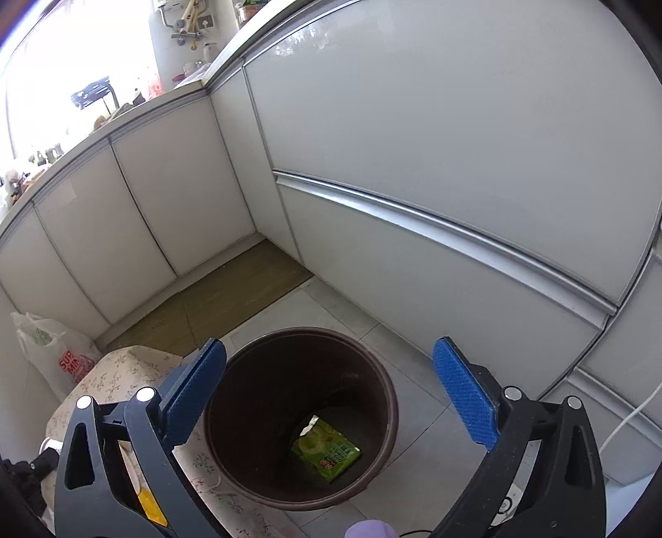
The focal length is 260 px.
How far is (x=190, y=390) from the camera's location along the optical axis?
71 millimetres

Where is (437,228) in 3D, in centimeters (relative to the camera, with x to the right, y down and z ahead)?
(13.7, -5.4, 30.6)

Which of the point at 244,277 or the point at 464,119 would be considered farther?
the point at 244,277

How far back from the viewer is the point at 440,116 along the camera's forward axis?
0.695ft

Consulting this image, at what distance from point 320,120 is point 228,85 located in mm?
430

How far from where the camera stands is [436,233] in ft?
1.015

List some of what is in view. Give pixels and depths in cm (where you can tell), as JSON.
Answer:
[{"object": "round dark brown bin", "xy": [385, 418]}, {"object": "green snack bag", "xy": [327, 449], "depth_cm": 43.2}]

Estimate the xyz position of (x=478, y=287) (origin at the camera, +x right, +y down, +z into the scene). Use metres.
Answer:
(0.192, 0.022, 0.293)

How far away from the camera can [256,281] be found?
932mm

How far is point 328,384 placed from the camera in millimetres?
444

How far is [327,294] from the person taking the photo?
2.659 ft

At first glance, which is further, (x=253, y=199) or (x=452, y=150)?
(x=253, y=199)

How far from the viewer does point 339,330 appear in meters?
0.696

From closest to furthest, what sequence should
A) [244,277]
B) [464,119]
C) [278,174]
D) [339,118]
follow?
[464,119]
[339,118]
[278,174]
[244,277]

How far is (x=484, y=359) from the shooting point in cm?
34.3

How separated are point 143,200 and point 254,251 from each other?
53.3 centimetres

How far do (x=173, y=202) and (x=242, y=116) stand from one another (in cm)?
43.7

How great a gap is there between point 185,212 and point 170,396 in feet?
3.148
